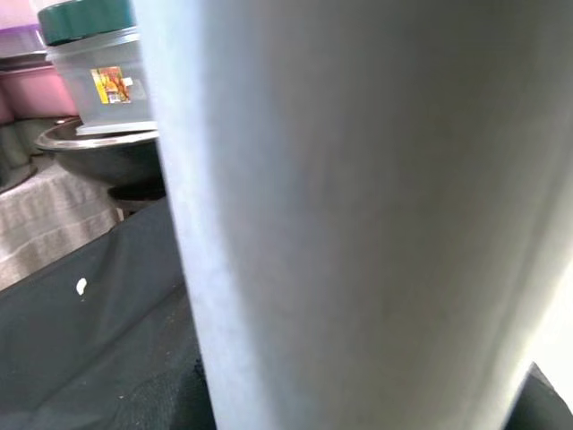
Input: Depth of the surface at (380, 236) from the viewer?
Output: In this image, the depth of the surface at (380, 236) is roughly 1.9 inches.
Input: Who's farther from the camera here, the surface at (188, 382) or the surface at (393, 167)?
Output: Comparing how far the surface at (188, 382) and the surface at (393, 167) are from the camera, the farther is the surface at (188, 382).
Input: So how far is the surface at (529, 416) from the surface at (393, 167)?
Output: Taking depth into account, the surface at (529, 416) and the surface at (393, 167) are 2.2 inches apart.
